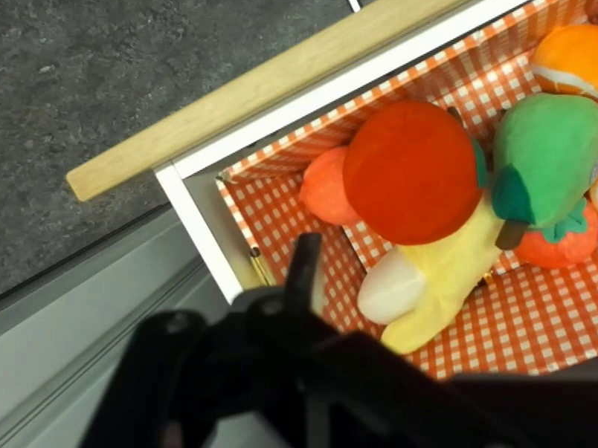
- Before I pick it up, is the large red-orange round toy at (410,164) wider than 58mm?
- yep
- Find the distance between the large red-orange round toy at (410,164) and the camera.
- 288mm from the camera.
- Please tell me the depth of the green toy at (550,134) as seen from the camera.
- I'd say 303mm.
